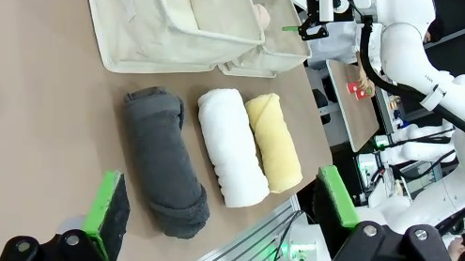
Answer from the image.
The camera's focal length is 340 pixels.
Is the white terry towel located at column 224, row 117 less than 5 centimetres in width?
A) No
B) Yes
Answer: A
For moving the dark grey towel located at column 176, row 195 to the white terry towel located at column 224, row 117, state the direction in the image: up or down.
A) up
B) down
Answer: A
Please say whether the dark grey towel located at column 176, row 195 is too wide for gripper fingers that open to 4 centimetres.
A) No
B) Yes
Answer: B
